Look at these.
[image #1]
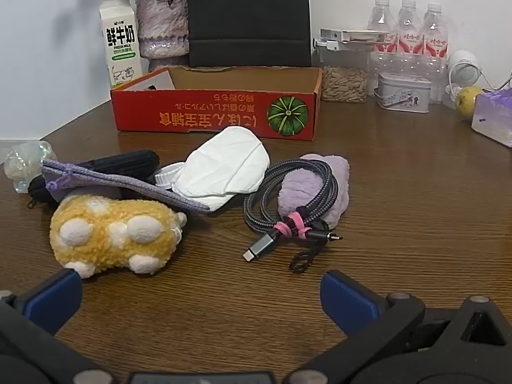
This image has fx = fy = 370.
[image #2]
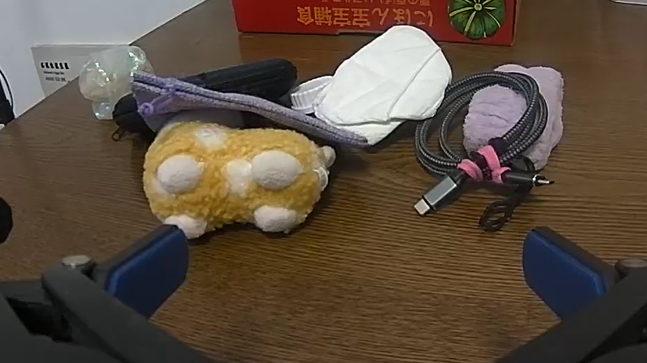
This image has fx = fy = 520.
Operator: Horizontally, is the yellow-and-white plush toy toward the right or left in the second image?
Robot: left
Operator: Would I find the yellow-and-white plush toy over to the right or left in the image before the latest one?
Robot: left
